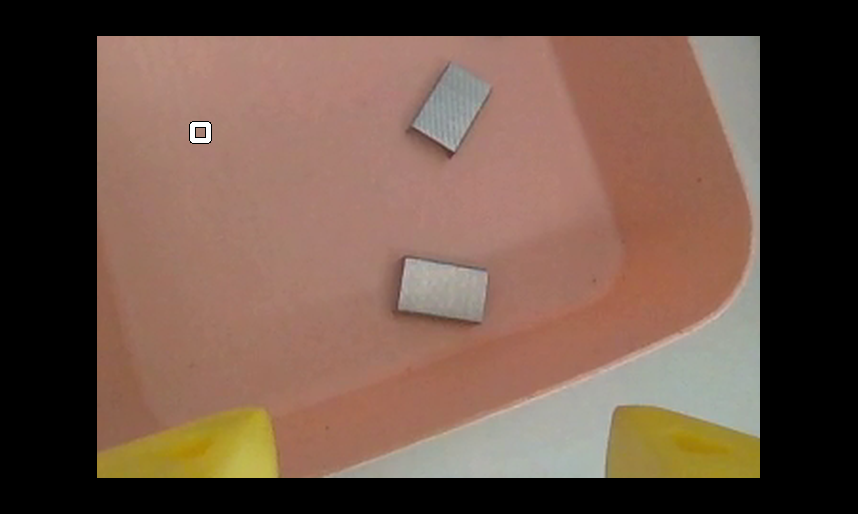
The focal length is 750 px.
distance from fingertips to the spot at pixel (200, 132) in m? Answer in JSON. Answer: {"estimate_m": 0.102}
